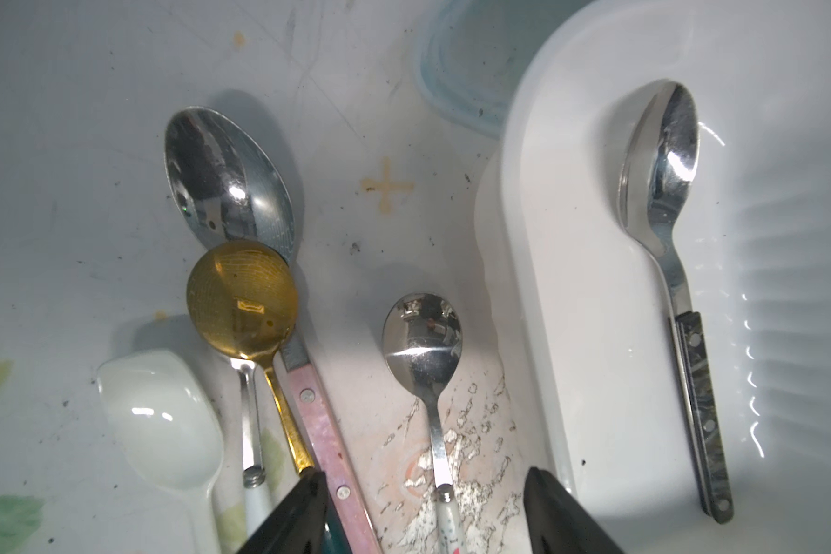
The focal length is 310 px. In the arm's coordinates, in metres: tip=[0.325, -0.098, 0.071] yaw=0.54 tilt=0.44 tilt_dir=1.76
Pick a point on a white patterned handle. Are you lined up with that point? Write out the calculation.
White patterned handle: pixel (449, 526)
Where the gripper would land: (409, 395)
Offset right in the image ≈ 0.018 m
Offset up in the image ≈ -0.061 m
Image right, in the arm's axes = (cos(yaw), sin(yaw)) = (cos(0.54), sin(0.54)) = (0.858, 0.514)
Image up, in the arm's axes = (-sin(yaw), cos(yaw)) = (-0.514, 0.858)
Move = offset right × image right + offset up × image up = 0.018 × (0.858, 0.514) + (-0.061) × (-0.514, 0.858) = (0.047, -0.043) m
Goal = tip + move = (0.325, -0.098) + (0.047, -0.043) = (0.372, -0.141) m
Distance to move = √(0.047² + (-0.043)²) = 0.064 m
Lined up (within 0.02 m)? 0.064 ≥ 0.02, so no
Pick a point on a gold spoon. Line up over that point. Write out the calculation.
Gold spoon: pixel (243, 299)
Where the gripper would land: (409, 395)
Offset right in the image ≈ -0.066 m
Offset up in the image ≈ 0.047 m
Image right, in the arm's axes = (cos(yaw), sin(yaw)) = (cos(0.54), sin(0.54)) = (0.858, 0.514)
Image up, in the arm's axes = (-sin(yaw), cos(yaw)) = (-0.514, 0.858)
Move = offset right × image right + offset up × image up = -0.066 × (0.858, 0.514) + 0.047 × (-0.514, 0.858) = (-0.081, 0.006) m
Goal = tip + move = (0.325, -0.098) + (-0.081, 0.006) = (0.244, -0.092) m
Distance to move = √((-0.081)² + 0.006²) = 0.081 m
Lined up before moving (within 0.02 m)? 0.081 ≥ 0.02, so no
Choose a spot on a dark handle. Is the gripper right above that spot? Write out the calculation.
Dark handle: pixel (665, 158)
Where the gripper would land: (409, 395)
Offset right in the image ≈ 0.101 m
Offset up in the image ≈ 0.098 m
Image right, in the arm's axes = (cos(yaw), sin(yaw)) = (cos(0.54), sin(0.54)) = (0.858, 0.514)
Image up, in the arm's axes = (-sin(yaw), cos(yaw)) = (-0.514, 0.858)
Move = offset right × image right + offset up × image up = 0.101 × (0.858, 0.514) + 0.098 × (-0.514, 0.858) = (0.036, 0.136) m
Goal = tip + move = (0.325, -0.098) + (0.036, 0.136) = (0.361, 0.038) m
Distance to move = √(0.036² + 0.136²) = 0.141 m
Lined up (within 0.02 m)? 0.141 ≥ 0.02, so no
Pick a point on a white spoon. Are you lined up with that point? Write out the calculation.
White spoon: pixel (162, 416)
Where the gripper would land: (409, 395)
Offset right in the image ≈ -0.101 m
Offset up in the image ≈ 0.002 m
Image right, in the arm's axes = (cos(yaw), sin(yaw)) = (cos(0.54), sin(0.54)) = (0.858, 0.514)
Image up, in the arm's axes = (-sin(yaw), cos(yaw)) = (-0.514, 0.858)
Move = offset right × image right + offset up × image up = -0.101 × (0.858, 0.514) + 0.002 × (-0.514, 0.858) = (-0.088, -0.050) m
Goal = tip + move = (0.325, -0.098) + (-0.088, -0.050) = (0.237, -0.148) m
Distance to move = √((-0.088)² + (-0.050)²) = 0.101 m
Lined up (within 0.02 m)? 0.101 ≥ 0.02, so no
